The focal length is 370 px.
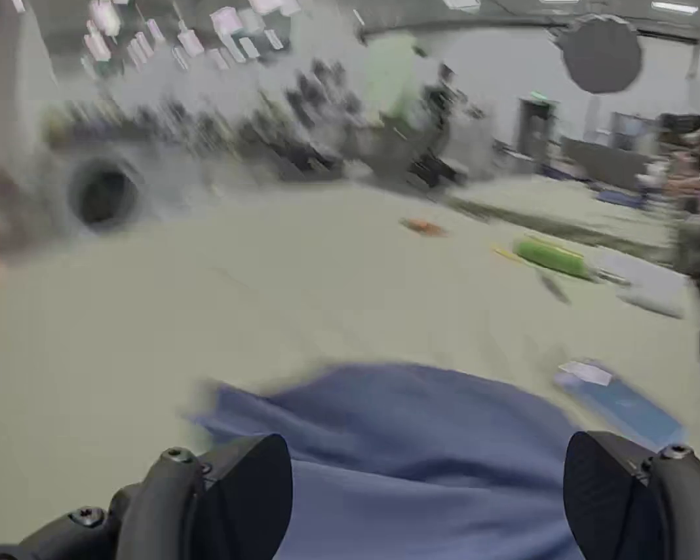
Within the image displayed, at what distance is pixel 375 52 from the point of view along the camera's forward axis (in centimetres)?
526.2

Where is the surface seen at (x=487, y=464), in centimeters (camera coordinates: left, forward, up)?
(-10.7, 26.7, -15.5)

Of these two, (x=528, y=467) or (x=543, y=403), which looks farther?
(x=543, y=403)

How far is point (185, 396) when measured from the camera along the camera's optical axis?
1.170 feet

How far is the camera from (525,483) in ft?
0.825

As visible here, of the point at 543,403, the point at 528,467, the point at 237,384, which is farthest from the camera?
the point at 237,384

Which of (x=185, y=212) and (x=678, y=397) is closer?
(x=678, y=397)

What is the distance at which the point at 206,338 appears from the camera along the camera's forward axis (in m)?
0.450

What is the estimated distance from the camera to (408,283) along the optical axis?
590 millimetres

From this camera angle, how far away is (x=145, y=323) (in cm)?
47.4

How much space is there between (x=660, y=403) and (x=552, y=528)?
221mm

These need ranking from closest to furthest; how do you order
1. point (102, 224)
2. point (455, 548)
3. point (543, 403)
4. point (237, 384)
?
point (455, 548)
point (543, 403)
point (237, 384)
point (102, 224)

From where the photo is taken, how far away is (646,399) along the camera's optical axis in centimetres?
30.6

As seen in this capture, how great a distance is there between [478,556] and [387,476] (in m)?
0.099

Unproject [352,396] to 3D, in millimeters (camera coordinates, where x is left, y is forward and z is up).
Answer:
(0, 345, -111)

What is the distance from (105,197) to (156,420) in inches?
78.09

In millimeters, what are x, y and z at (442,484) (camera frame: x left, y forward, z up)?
(-68, 266, -167)

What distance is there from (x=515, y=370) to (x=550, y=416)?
0.087 meters

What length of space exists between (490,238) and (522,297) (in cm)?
29.2

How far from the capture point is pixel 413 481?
26.8cm

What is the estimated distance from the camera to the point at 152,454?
0.944 feet

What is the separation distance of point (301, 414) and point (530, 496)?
211mm

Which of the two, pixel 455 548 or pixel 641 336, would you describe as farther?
pixel 641 336
